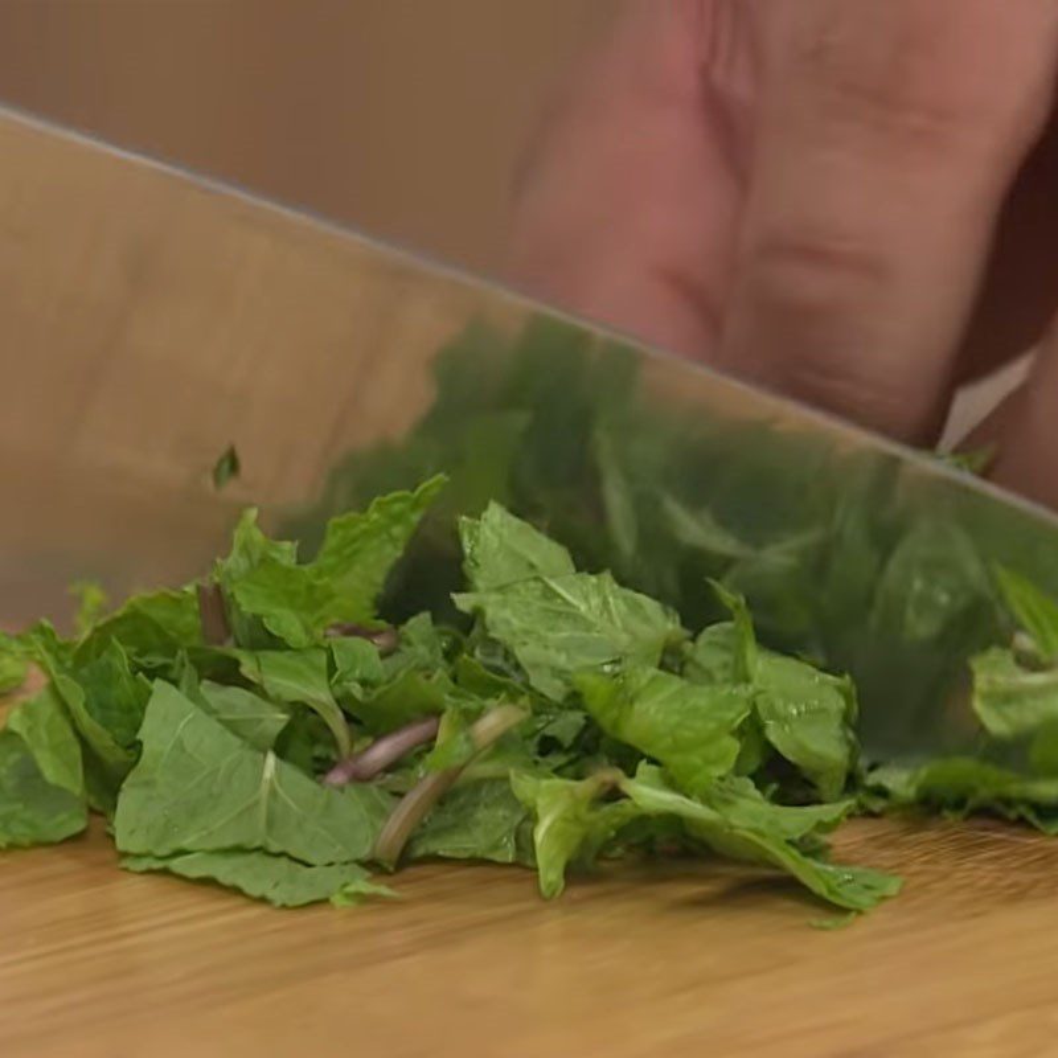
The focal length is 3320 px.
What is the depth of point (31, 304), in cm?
30.4
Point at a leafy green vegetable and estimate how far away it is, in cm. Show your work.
Pixel: (759, 844)
Endpoints: (624, 780), (894, 894)
Size in pixels = sqrt((894 - 624)^2 + (894 - 780)^2) = 293 px
Actual size ≈ 2.2 cm
Distance from the camera = focal length * actual size / size in pixels = 3320 * 2.2 / 293 = 24.9 cm
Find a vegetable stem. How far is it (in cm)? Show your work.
Pixel: (439, 786)
Endpoints: (373, 857), (513, 705)
Size in pixels = sqrt((513 - 373)^2 + (857 - 705)^2) = 207 px
Actual size ≈ 1.6 cm
Distance from the camera = focal length * actual size / size in pixels = 3320 * 1.6 / 207 = 25.7 cm
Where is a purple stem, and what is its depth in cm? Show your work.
Pixel: (382, 753)
Endpoints: (327, 784), (439, 721)
Size in pixels = sqrt((439 - 327)^2 + (784 - 721)^2) = 129 px
Actual size ≈ 1.0 cm
Distance from the camera = focal length * actual size / size in pixels = 3320 * 1.0 / 129 = 25.7 cm
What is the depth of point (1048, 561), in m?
0.273
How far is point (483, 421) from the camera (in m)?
0.290
